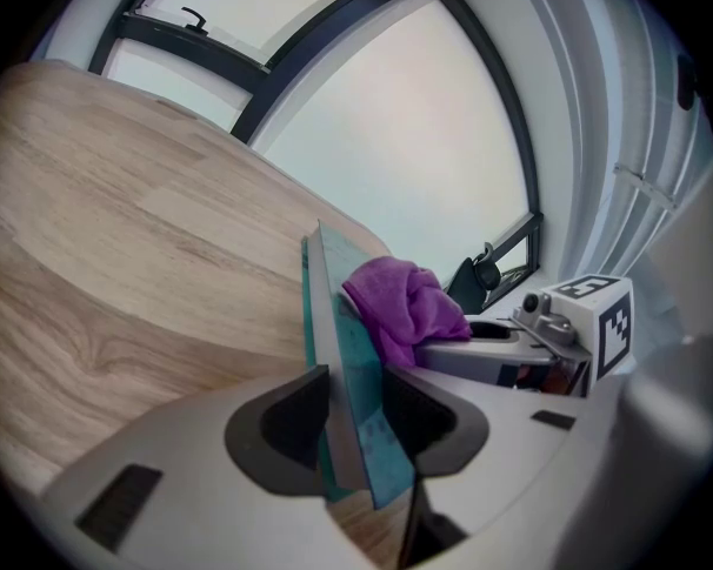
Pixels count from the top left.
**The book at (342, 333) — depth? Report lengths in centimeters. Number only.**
11.1

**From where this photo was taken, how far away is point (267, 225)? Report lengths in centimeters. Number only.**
18.2

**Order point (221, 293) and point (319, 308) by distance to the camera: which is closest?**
point (221, 293)

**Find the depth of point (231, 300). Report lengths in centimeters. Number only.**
10.3

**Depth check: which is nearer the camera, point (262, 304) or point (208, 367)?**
point (208, 367)

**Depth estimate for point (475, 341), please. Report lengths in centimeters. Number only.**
11.4

